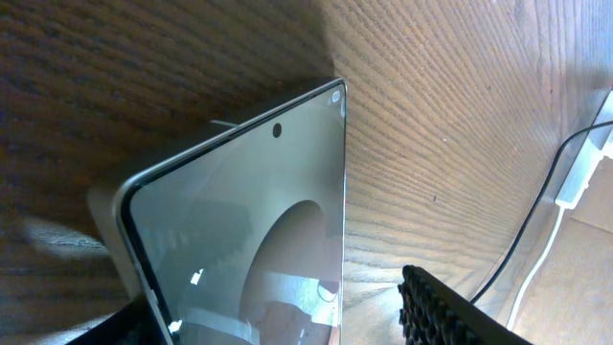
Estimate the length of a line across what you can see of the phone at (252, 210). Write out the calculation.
True size ≈ 8.0 cm
Edges: (92, 209), (343, 211)
Size in pixels = √((343 − 92)² + (211 − 209)²) = 251 px
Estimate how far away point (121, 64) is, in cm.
6.6
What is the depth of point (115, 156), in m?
0.071
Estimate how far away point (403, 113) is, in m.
0.142
